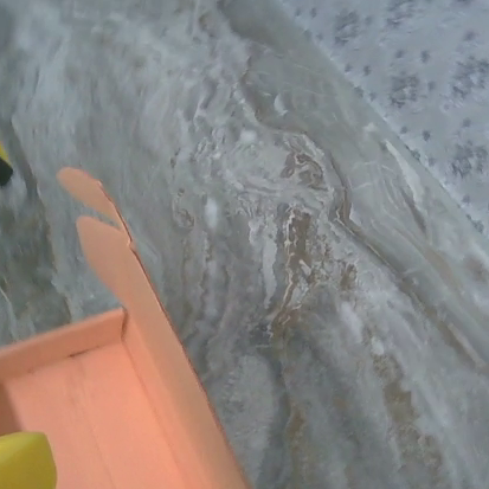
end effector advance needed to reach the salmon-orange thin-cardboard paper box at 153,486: 140 millimeters
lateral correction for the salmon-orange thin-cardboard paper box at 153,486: left
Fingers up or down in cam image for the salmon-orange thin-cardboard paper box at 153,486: down
